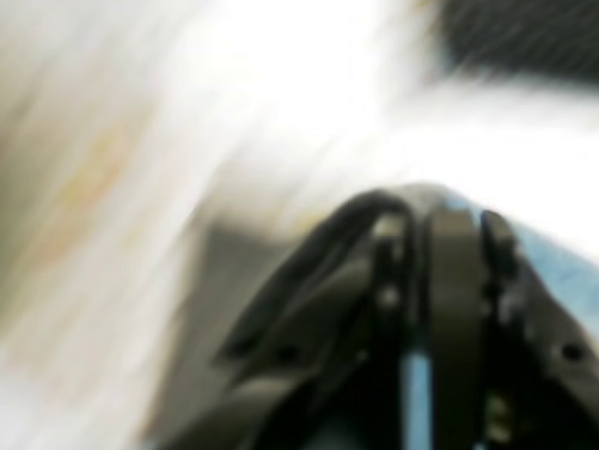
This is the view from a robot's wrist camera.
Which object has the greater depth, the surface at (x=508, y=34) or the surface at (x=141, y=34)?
surface at (x=508, y=34)
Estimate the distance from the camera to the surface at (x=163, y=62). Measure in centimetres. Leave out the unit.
37.7
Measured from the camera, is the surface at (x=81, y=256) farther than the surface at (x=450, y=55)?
No.
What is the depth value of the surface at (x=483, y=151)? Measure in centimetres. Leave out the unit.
43.3
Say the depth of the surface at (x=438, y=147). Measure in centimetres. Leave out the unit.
42.2
